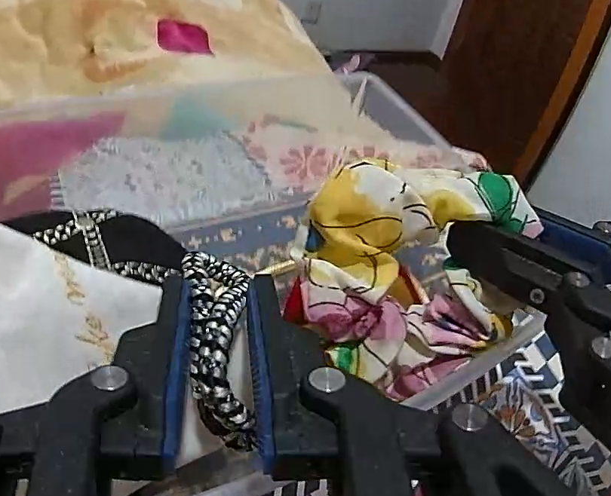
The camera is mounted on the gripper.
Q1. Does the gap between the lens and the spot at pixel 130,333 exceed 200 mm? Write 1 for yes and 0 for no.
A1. 0

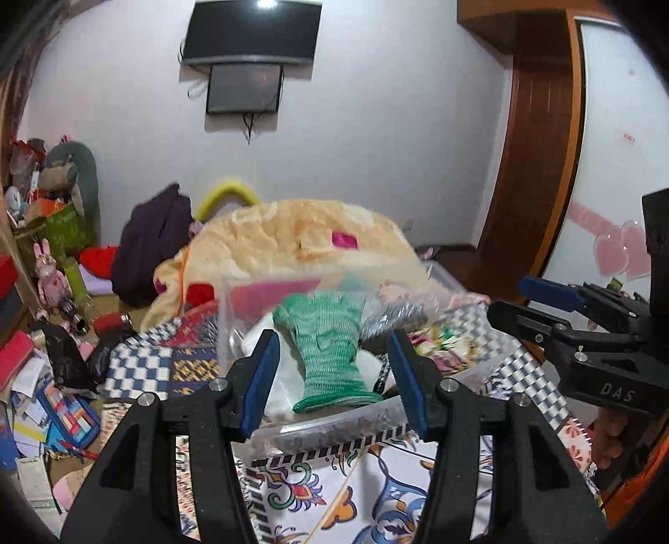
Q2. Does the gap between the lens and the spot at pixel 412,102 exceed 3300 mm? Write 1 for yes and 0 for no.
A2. 0

